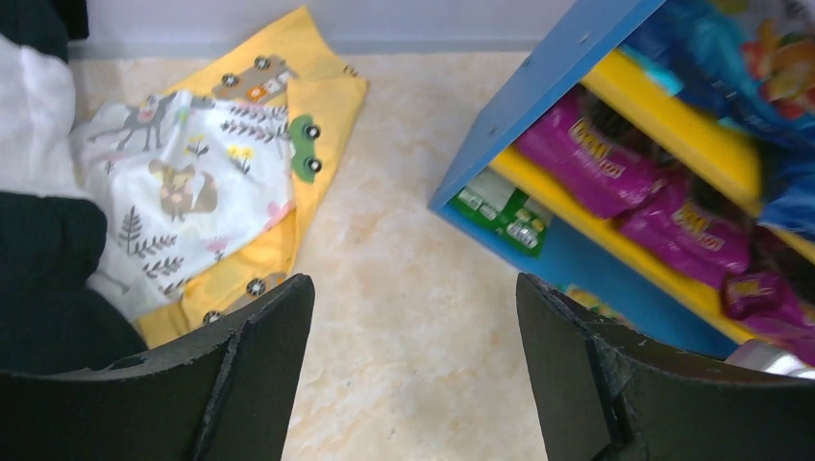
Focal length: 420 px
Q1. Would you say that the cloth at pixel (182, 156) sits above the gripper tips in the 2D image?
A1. yes

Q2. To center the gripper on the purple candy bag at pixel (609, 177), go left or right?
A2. right

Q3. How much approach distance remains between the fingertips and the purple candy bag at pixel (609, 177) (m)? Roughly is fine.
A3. approx. 0.21 m

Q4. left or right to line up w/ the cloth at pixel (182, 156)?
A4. left

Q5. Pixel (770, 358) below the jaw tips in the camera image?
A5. yes

